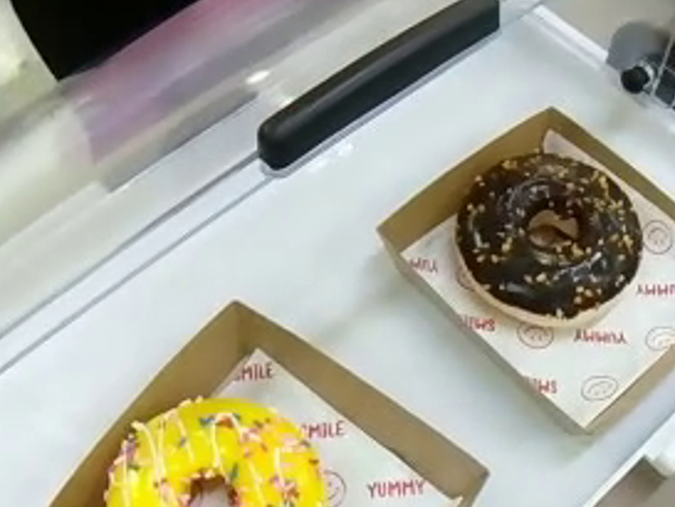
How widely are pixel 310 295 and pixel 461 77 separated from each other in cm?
17.2

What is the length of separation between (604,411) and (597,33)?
0.772 ft

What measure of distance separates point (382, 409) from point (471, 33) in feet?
0.59

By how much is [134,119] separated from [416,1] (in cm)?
10.2

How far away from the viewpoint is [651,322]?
16.90 inches

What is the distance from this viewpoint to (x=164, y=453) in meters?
0.36

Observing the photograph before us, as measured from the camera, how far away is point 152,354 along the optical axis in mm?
428

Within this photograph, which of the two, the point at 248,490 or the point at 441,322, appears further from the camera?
the point at 441,322

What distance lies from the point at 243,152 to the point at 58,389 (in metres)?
0.21

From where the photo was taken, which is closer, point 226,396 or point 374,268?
point 226,396

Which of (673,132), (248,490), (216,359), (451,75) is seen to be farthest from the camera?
(451,75)

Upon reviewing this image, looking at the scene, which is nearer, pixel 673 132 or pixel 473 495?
pixel 473 495

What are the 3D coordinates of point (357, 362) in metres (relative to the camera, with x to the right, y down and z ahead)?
(0.009, 0.051, 0.422)

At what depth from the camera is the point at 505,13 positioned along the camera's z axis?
0.30 metres

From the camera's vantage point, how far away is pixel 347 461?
394 millimetres

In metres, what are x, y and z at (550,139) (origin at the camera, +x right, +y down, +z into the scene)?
(0.115, -0.063, 0.477)

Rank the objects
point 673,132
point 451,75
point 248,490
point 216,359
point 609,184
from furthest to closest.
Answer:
point 451,75 > point 673,132 > point 609,184 > point 216,359 > point 248,490

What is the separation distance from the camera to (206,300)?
444 mm

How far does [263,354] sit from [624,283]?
0.577 feet

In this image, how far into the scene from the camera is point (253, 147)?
0.26m

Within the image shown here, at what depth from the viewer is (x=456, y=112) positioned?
0.51m

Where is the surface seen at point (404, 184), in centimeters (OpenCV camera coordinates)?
(3.5, -3.7, 47.9)

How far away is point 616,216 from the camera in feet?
1.39
